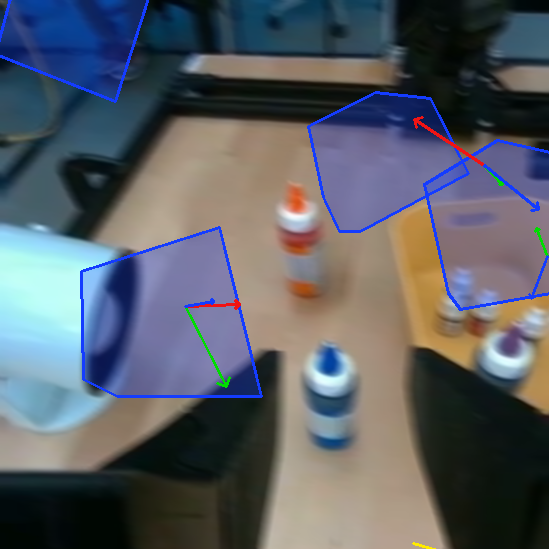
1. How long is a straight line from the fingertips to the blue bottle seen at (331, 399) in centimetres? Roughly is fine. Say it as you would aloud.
Twenty-two centimetres
